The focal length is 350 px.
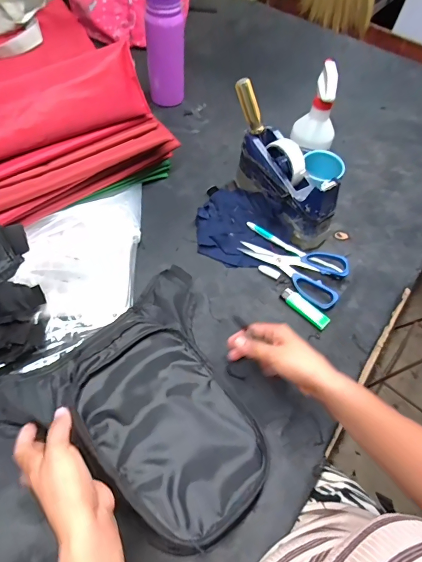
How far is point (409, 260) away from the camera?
60.4cm

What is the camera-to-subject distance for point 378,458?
0.365 metres

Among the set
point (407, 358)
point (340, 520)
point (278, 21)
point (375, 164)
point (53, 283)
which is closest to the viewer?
point (340, 520)

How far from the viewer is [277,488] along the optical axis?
0.408 meters

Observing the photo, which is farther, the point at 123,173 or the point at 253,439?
the point at 123,173

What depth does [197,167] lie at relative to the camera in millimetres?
711

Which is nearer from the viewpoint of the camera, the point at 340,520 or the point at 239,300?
the point at 340,520

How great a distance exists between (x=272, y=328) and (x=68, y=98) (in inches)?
17.36

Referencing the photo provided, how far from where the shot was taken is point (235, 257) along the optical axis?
1.926 ft

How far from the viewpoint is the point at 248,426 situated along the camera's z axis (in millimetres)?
401

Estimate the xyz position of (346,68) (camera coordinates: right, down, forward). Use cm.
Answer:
(39.5, -62.4, 102.6)

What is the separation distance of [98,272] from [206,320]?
186 millimetres

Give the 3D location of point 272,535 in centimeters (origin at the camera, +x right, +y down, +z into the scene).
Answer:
(6.6, 27.3, 37.7)

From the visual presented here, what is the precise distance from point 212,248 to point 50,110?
12.39 inches

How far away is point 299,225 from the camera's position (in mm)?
585

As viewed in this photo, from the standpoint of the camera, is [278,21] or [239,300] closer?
[239,300]

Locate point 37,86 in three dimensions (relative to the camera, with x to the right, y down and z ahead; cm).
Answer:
(-24.6, -27.6, 49.8)

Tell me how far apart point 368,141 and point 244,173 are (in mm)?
355

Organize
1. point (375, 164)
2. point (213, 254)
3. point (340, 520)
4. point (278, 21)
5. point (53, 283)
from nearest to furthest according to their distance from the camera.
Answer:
point (340, 520) → point (53, 283) → point (213, 254) → point (375, 164) → point (278, 21)

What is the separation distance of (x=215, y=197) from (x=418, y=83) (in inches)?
26.29

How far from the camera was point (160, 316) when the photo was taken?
0.505 metres

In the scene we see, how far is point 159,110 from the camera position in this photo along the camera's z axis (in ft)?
2.675

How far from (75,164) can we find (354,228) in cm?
49.7
